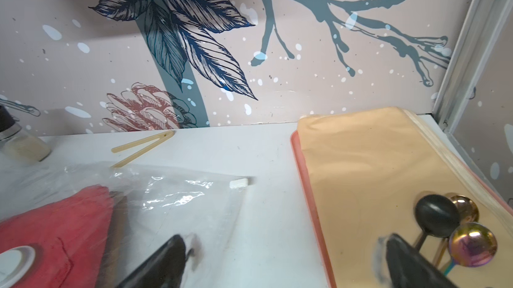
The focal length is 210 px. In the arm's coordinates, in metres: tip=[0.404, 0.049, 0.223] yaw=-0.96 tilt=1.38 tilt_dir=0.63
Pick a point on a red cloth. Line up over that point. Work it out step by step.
Red cloth: pixel (64, 228)
Where the gripper would land: below the picture
Error right in the picture: about -0.319 m
Error up in the picture: about 0.101 m
Picture right, in the arm's axes = (cos(yaw), sin(yaw)) = (cos(-0.96), sin(-0.96)) = (0.574, -0.819)
Picture up, in the arm's axes = (-sin(yaw), cos(yaw)) = (0.819, 0.574)
Move = error right * picture right + error up * picture up = -0.319 * (0.574, -0.819) + 0.101 * (0.819, 0.574) = (-0.100, 0.319) m
Goal = tip + move = (0.404, 0.049) + (-0.100, 0.319) = (0.304, 0.368) m
Distance to move = sqrt((-0.100)^2 + 0.319^2) = 0.334 m
Lined up before the move (within 0.02 m)? 0.334 >= 0.02, so no
